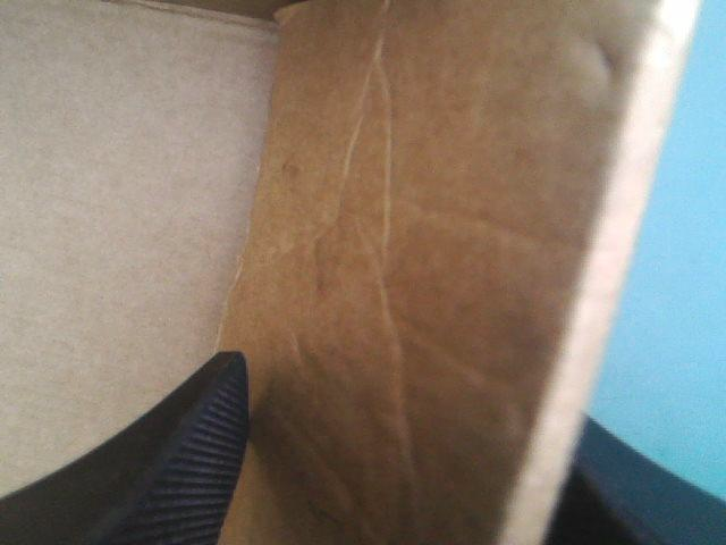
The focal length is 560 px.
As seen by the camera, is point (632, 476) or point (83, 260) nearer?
point (632, 476)

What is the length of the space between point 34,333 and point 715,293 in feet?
0.64

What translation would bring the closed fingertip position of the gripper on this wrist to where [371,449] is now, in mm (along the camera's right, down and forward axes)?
(0, 0, -34)

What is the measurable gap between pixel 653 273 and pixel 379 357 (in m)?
0.10

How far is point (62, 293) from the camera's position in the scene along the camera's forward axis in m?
0.17

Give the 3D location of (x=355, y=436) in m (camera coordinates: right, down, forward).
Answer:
(-0.001, 0.031, 0.092)

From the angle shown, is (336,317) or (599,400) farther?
(599,400)

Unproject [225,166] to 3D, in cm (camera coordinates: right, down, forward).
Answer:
(-3.9, -2.3, 16.0)

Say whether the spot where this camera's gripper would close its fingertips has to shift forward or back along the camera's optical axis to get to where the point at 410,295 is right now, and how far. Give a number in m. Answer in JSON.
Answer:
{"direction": "back", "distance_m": 0.037}

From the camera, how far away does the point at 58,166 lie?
0.537 feet

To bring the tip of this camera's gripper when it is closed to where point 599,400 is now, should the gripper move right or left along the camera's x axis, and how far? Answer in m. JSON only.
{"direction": "right", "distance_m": 0.066}

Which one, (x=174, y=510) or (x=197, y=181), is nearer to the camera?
(x=174, y=510)

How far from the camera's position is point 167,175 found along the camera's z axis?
16.1 cm

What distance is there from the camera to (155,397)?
0.560 ft

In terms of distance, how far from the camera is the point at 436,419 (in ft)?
0.26

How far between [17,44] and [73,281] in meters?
0.07

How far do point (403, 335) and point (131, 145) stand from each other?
113 millimetres

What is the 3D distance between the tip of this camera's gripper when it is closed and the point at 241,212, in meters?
0.07

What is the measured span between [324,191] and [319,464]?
53 mm

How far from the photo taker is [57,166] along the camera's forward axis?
0.16 m

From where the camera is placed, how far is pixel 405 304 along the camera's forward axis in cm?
8.6

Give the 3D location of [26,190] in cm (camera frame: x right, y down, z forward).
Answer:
(-9.8, -1.6, 16.5)

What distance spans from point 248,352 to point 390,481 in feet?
0.21

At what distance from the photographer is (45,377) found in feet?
0.56

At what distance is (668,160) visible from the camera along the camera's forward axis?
0.15 m
